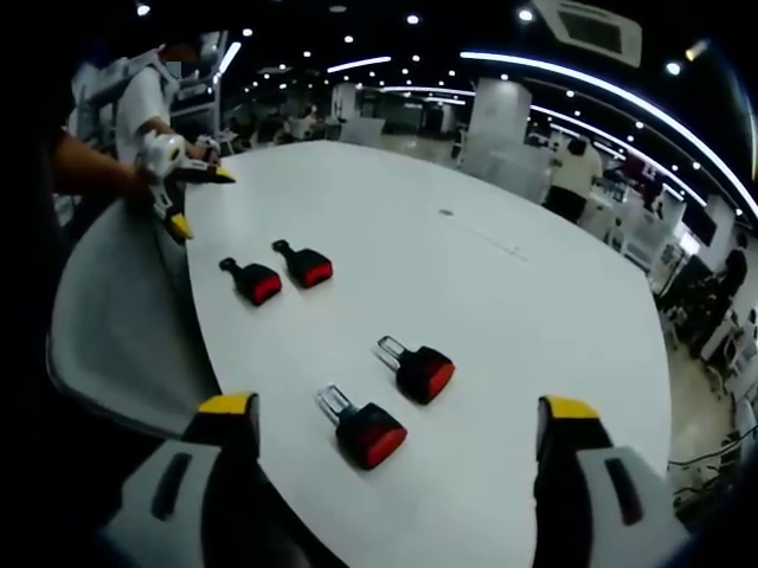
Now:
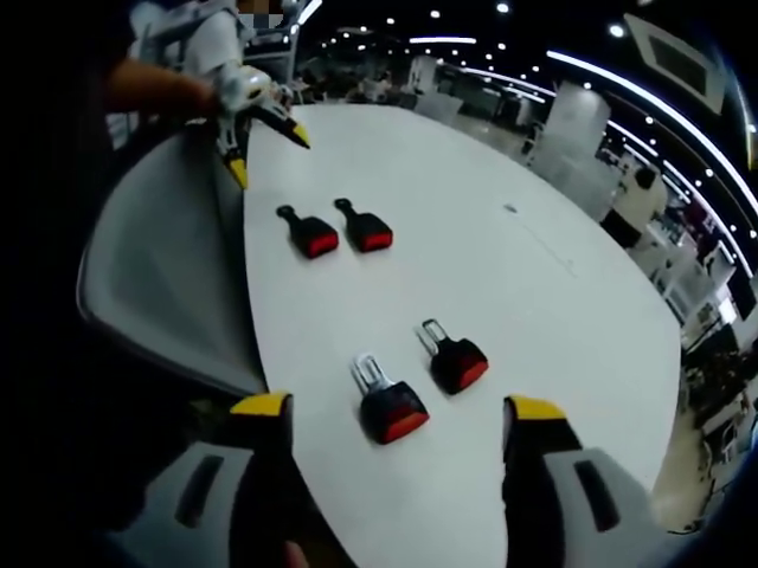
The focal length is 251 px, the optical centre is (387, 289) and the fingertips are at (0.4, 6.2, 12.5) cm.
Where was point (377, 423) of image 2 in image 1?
[356, 449]
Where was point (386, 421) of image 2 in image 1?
[365, 445]
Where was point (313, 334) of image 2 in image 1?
[274, 376]
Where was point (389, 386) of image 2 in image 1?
[358, 410]
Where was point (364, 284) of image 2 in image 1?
[312, 318]
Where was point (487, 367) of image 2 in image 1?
[453, 369]
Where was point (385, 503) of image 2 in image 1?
[389, 525]
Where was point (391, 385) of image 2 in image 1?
[360, 409]
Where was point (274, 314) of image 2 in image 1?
[233, 365]
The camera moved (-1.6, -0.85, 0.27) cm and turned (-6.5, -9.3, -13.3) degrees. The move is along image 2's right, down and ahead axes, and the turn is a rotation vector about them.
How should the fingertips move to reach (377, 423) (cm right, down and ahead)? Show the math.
Same point in image 1: (356, 449)
Lens distortion: too large to triangulate
Estimated depth ~ 18.8 cm
Right of the camera ~ -0.9 cm
Down from the camera ~ 11.2 cm
From the fingertips = (right, down, depth) - fingertips = (-0.9, 11.2, 18.8) - (0.4, 6.2, 12.5) = (-1.3, 5.0, 6.3) cm
Between the fingers? no
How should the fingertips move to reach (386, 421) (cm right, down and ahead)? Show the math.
Same point in image 1: (365, 445)
Lens distortion: too large to triangulate
Estimated depth ~ 18.5 cm
Right of the camera ~ -0.1 cm
Down from the camera ~ 10.8 cm
From the fingertips = (right, down, depth) - fingertips = (-0.1, 10.8, 18.5) - (0.4, 6.2, 12.5) = (-0.5, 4.6, 6.0) cm
Between the fingers? no
